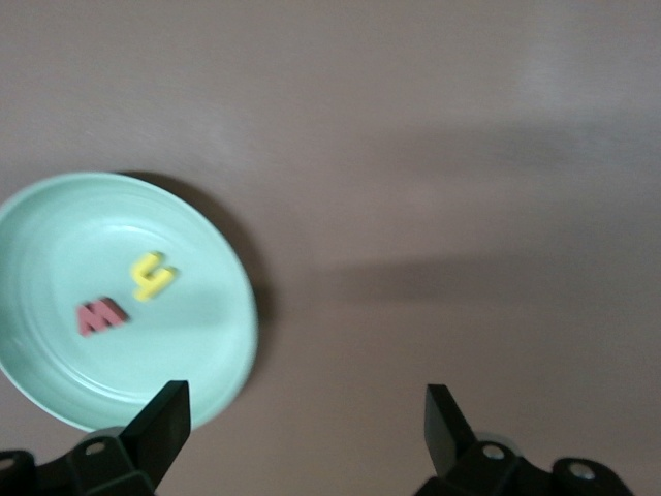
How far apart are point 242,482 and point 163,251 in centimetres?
20.8

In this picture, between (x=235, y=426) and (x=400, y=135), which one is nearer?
(x=400, y=135)

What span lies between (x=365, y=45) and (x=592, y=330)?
259 millimetres

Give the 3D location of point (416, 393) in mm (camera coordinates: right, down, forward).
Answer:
(65, 110, 312)

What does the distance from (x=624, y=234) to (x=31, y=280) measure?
1.403 feet

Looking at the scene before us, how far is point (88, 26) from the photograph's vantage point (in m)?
0.256

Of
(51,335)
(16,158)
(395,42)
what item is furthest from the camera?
(51,335)

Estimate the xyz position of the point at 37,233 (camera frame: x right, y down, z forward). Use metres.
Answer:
(-0.211, -0.014, 0.282)

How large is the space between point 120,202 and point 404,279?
0.679 feet

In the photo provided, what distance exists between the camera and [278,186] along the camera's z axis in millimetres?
276

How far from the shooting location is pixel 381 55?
0.832 feet

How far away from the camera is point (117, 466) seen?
3.82 inches

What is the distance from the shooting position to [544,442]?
31.9 cm

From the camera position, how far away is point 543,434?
0.317 metres

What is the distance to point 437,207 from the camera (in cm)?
27.6

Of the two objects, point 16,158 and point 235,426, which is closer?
point 16,158

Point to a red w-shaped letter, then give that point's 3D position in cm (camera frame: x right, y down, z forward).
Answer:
(102, 315), at (-17.1, 4.7, 29.4)

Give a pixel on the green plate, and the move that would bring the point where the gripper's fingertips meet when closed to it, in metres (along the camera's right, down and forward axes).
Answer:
[207,309], offset (-0.083, -0.020, 0.131)

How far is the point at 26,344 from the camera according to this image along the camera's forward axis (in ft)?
0.977
